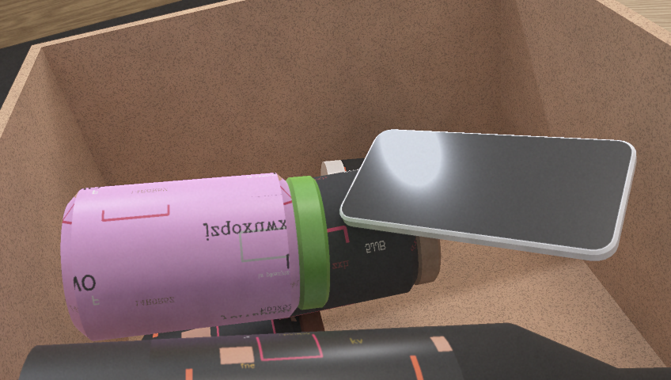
Q: From where this photo was taken, how far away is the spot at pixel <211, 153>, in cm?
A: 58.7
Q: how far the spot at pixel <460, 255> from the jar located at <193, 254>
Measure in cm.
A: 31.3
Q: Quick one: depth of the phone located at <496, 191>, in cm?
A: 34.3
